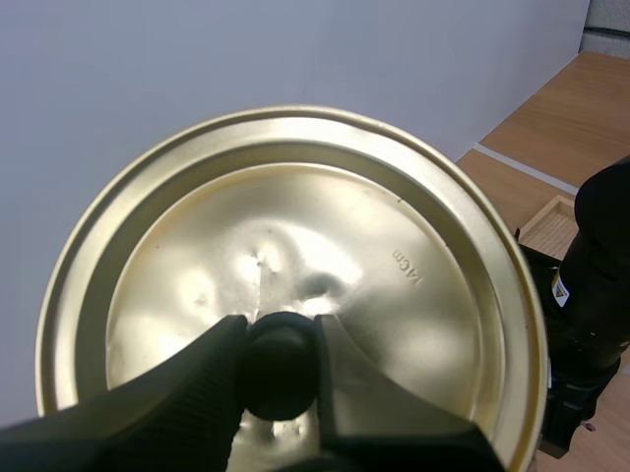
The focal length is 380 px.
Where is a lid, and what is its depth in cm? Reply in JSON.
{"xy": [307, 210], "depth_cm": 14.0}
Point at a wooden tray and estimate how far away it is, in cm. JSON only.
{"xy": [549, 231], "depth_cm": 46.4}
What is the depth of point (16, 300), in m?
0.30
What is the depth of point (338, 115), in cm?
13.3
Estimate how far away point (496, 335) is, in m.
0.13
